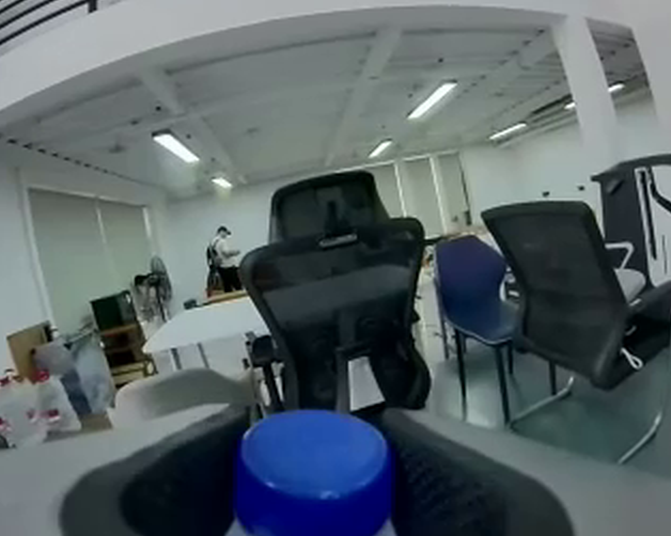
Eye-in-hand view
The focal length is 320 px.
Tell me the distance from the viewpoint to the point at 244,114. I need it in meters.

It's about 3.547 meters away.

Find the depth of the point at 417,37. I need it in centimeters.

Around 262.7 centimeters.

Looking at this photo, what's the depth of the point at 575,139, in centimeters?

I'd say 412.6 centimeters.

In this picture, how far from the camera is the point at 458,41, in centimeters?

Looks like 278.9 centimeters.

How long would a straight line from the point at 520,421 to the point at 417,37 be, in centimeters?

About 318.4 centimeters apart.

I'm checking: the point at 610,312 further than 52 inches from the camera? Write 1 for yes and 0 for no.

0

